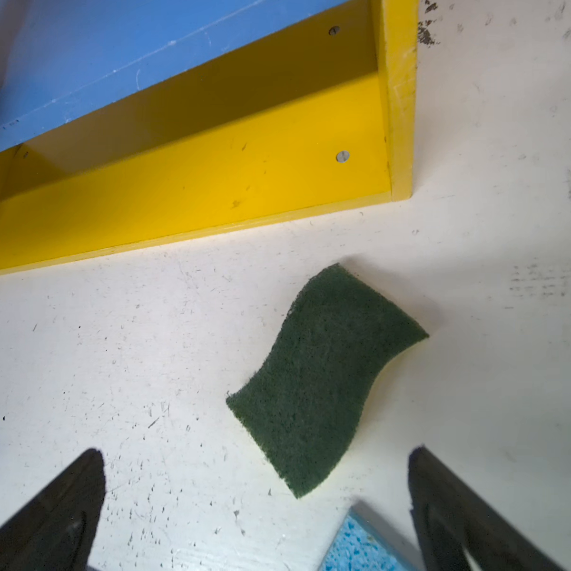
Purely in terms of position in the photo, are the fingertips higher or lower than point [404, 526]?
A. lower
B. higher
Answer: B
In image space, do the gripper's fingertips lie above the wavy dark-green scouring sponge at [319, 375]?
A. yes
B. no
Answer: B
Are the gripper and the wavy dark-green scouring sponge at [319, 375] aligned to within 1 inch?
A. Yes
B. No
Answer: B
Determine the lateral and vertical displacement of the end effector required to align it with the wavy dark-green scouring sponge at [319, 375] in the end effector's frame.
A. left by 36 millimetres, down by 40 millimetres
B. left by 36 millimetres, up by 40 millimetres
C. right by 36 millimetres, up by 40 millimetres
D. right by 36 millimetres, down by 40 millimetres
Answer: D
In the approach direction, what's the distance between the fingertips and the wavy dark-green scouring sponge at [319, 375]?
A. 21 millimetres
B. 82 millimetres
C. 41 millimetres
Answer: B
